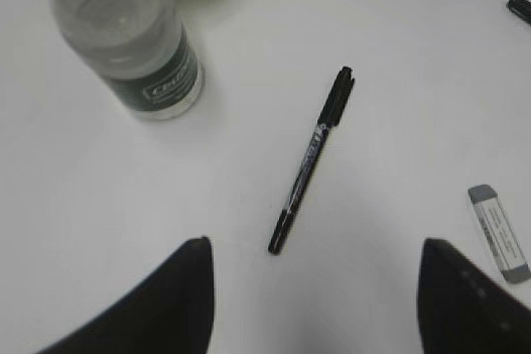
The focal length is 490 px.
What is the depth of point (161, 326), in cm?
8.4
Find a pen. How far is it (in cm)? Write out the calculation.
Position in the image: (312, 159)
Edge pixels: (271, 254), (351, 68)
Size in pixels = √((351 − 271)² + (254 − 68)²) = 202 px
Physical size ≈ 14.3 cm
Depth = focal length × physical size / size in pixels = 490 × 14.3 / 202 = 34.7 cm
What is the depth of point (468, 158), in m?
0.35
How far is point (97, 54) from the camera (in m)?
0.26
